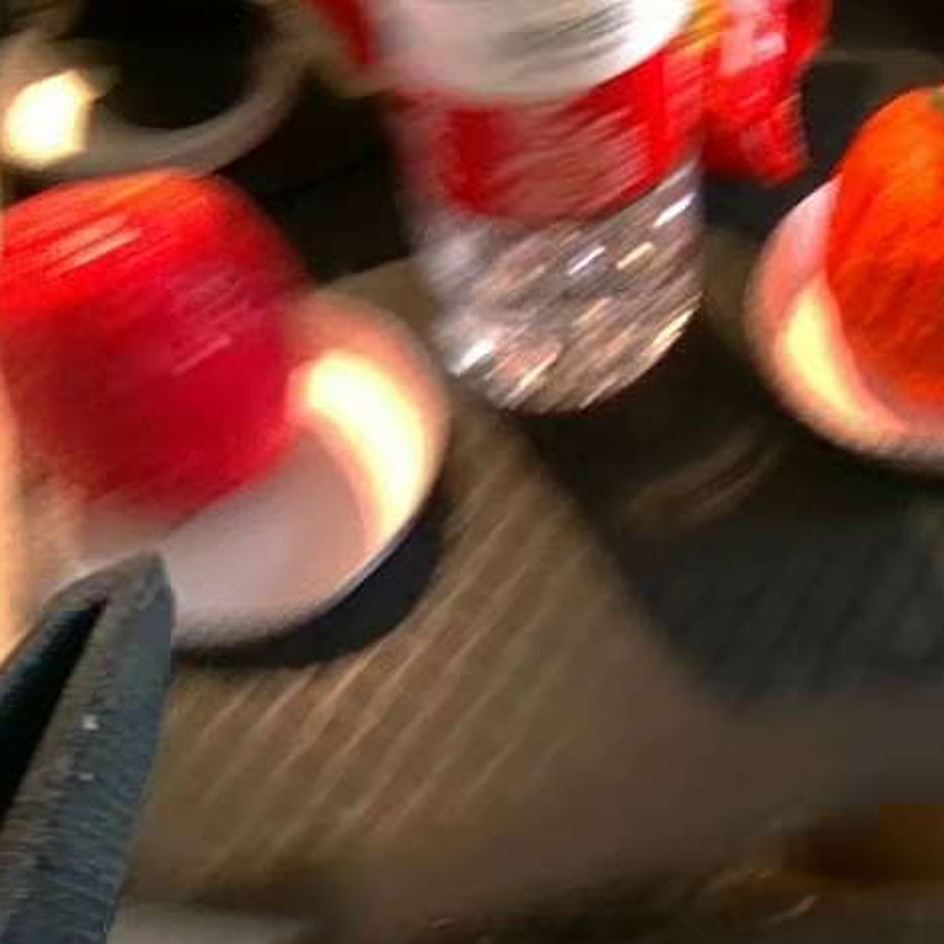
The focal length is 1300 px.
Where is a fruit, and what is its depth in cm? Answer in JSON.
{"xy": [95, 338], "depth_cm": 28.5}
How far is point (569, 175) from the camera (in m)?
0.287
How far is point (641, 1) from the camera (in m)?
0.260
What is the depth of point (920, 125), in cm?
30.6
